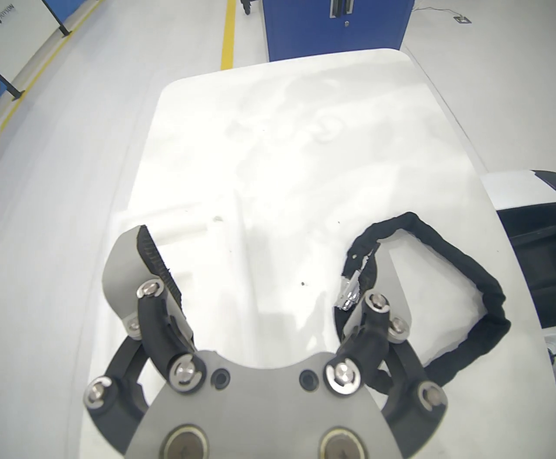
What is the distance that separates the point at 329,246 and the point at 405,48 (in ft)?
6.569

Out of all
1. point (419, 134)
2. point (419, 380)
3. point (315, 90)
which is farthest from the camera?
point (315, 90)

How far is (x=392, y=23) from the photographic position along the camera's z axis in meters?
0.816

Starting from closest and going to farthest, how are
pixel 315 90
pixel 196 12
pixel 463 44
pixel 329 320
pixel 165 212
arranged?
pixel 329 320
pixel 165 212
pixel 315 90
pixel 463 44
pixel 196 12

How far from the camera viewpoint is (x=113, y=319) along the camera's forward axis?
26.1 centimetres

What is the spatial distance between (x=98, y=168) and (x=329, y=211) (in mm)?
1631

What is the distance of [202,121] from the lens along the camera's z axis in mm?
446

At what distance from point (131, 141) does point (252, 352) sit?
166.4 centimetres

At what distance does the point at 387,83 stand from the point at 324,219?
1.151 feet

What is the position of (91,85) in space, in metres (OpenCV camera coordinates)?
(-1.640, -1.382, 1.797)

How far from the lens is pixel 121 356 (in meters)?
0.076

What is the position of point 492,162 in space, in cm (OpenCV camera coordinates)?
(114.6, -36.1, 96.5)

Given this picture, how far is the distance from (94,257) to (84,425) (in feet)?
3.557

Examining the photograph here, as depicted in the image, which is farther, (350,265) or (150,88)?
(150,88)

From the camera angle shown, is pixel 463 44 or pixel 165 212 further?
pixel 463 44

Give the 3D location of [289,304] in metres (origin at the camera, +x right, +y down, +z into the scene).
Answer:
(0.031, 0.095, 0.276)

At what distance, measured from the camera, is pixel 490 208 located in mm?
286

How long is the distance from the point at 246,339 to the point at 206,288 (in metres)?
0.082

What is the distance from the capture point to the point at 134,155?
1331 millimetres

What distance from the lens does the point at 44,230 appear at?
1202mm

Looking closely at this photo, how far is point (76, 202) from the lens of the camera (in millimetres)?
1246

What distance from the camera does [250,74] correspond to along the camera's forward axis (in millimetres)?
489

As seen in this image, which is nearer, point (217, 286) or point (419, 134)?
point (217, 286)
